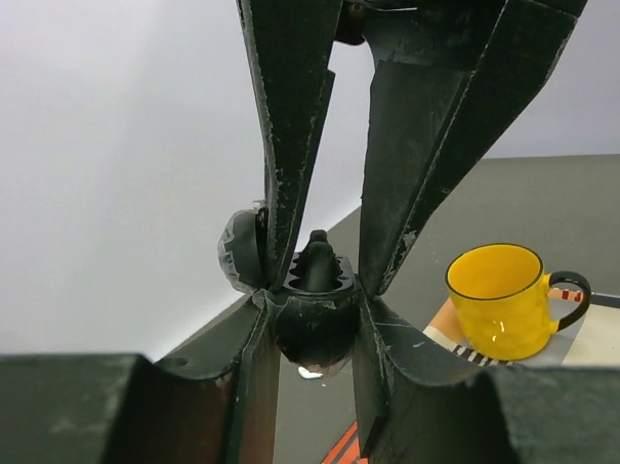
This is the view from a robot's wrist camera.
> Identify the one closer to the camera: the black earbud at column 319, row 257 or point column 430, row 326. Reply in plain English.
The black earbud at column 319, row 257 is closer.
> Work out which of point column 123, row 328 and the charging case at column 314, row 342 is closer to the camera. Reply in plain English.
The charging case at column 314, row 342 sits closer.
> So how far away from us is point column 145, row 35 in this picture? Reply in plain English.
The camera is 624 mm from point column 145, row 35.
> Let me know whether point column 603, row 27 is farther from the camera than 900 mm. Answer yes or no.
no
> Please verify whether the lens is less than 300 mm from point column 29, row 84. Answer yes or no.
no
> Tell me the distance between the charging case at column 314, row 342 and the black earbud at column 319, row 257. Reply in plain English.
25 mm or so.
